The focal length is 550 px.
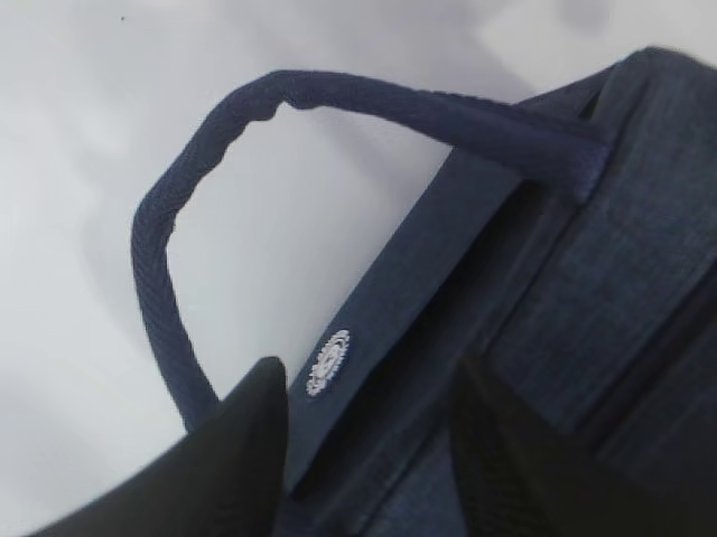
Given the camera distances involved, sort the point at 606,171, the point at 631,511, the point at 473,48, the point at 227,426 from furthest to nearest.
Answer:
the point at 473,48 → the point at 606,171 → the point at 227,426 → the point at 631,511

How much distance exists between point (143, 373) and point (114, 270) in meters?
0.061

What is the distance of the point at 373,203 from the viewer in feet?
1.016

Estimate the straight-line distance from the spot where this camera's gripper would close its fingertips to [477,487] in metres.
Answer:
0.030

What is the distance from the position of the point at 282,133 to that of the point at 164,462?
0.249 meters

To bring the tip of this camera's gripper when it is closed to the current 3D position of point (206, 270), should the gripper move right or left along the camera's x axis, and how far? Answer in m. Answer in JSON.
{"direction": "left", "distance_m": 0.089}

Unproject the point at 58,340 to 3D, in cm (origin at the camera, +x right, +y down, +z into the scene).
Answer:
(-17.2, 5.2, 31.9)

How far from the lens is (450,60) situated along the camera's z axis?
0.999 ft

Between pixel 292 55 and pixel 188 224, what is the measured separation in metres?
0.111

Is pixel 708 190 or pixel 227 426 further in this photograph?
pixel 708 190

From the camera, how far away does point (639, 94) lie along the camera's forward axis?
127mm

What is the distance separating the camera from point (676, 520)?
6.3 cm

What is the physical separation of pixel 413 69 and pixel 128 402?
24.9cm

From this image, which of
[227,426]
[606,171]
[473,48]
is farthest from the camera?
[473,48]

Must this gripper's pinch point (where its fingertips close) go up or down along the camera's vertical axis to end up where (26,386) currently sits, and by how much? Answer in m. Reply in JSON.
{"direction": "down", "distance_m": 0.043}

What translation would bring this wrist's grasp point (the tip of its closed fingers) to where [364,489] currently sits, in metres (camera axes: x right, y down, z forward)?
(-0.001, 0.024, 0.017)

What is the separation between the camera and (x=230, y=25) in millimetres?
304

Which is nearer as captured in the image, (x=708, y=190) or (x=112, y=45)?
(x=708, y=190)

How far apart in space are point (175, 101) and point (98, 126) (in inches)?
1.81

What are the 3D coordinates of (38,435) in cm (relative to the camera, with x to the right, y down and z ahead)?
(-18.6, 10.8, 32.2)

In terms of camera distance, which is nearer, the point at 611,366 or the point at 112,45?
the point at 611,366

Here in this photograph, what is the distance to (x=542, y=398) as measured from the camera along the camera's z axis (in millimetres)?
131

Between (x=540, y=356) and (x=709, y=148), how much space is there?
6.1 centimetres

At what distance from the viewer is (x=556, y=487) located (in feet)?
0.234

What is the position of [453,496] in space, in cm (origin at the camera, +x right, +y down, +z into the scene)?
(2.3, 5.9, 13.3)

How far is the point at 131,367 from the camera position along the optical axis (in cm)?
31.9

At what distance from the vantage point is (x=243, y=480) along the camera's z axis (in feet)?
0.266
